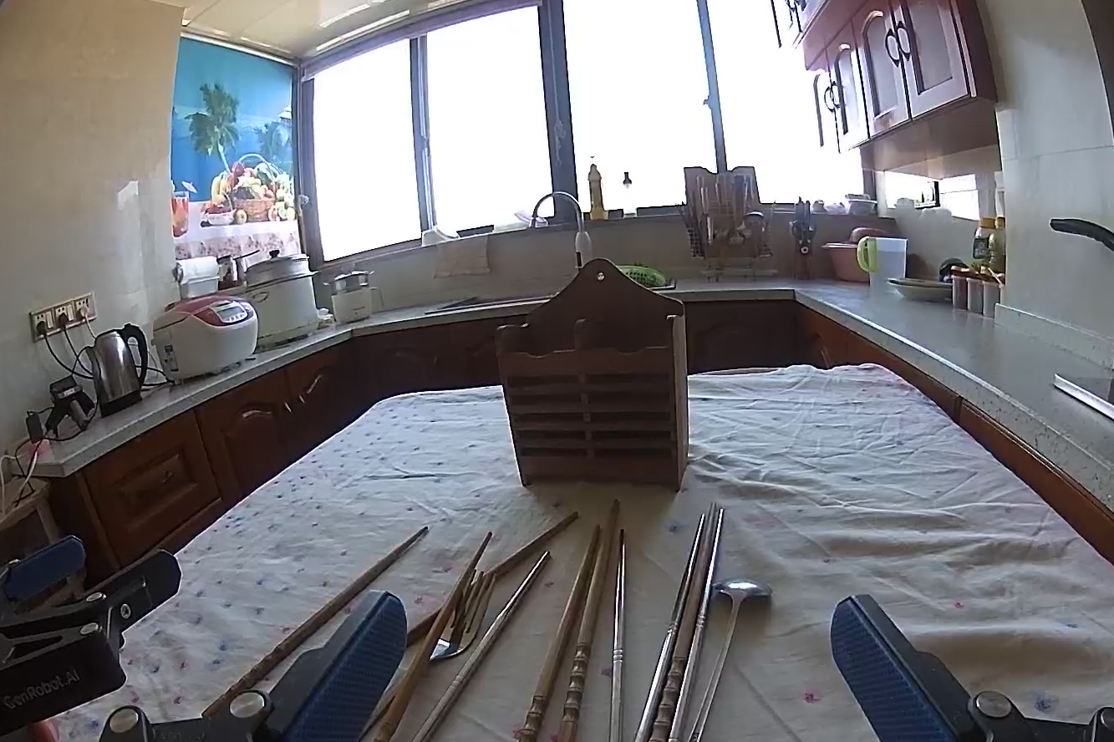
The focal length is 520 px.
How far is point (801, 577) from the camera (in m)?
0.28
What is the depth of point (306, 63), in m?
1.64
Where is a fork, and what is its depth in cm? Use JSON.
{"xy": [461, 622], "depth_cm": 26.8}
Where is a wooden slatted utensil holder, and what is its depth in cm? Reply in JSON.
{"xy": [595, 393], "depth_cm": 38.8}
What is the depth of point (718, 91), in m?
1.70
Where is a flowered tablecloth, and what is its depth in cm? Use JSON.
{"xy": [855, 508], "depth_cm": 34.0}
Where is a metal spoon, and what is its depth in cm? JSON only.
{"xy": [701, 700], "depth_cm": 20.7}
